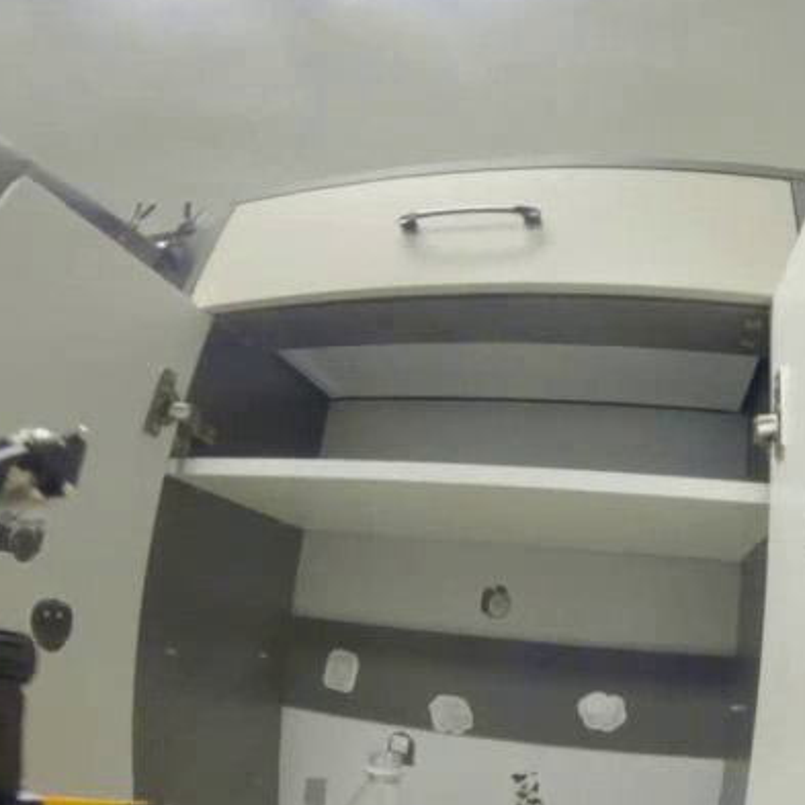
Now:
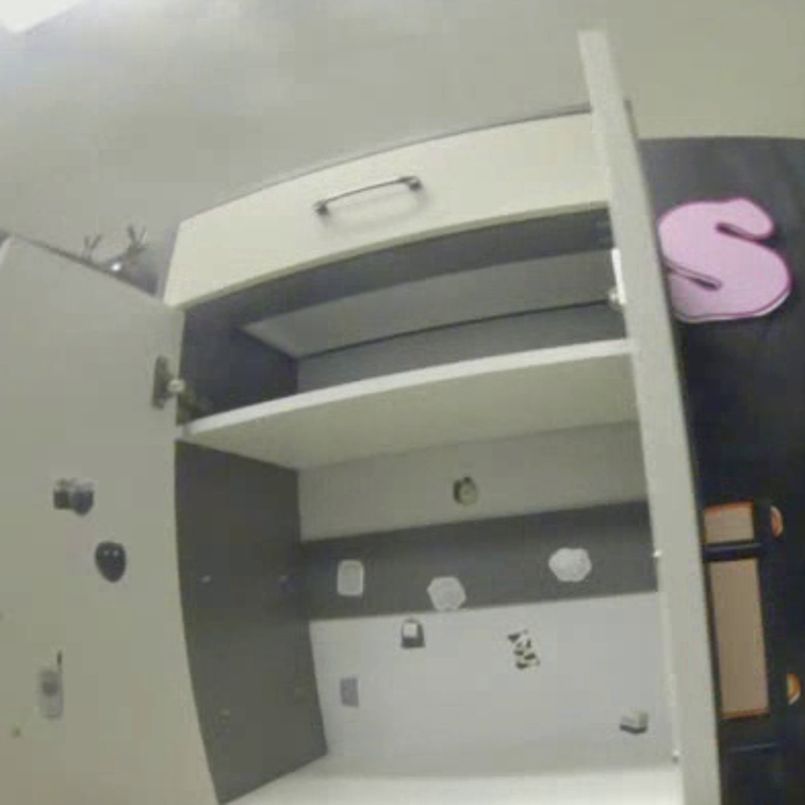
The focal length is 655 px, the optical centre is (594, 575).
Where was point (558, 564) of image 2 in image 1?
[588, 708]
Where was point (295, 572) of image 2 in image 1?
[277, 651]
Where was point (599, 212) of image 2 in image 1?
[754, 307]
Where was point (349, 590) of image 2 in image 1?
[336, 684]
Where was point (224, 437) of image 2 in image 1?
[227, 484]
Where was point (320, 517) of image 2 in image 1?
[319, 591]
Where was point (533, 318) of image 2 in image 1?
[621, 413]
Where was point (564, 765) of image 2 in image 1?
out of view
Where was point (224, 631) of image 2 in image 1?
[179, 719]
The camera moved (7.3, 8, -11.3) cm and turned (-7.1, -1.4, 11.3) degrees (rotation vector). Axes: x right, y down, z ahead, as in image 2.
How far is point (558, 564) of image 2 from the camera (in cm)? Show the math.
Same point in image 1: (588, 708)
Lens distortion: too large to triangulate
Depth by eye: about 77.9 cm
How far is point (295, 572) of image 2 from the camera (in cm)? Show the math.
Same point in image 1: (277, 651)
Lens distortion: too large to triangulate
Depth by eye: about 78.9 cm
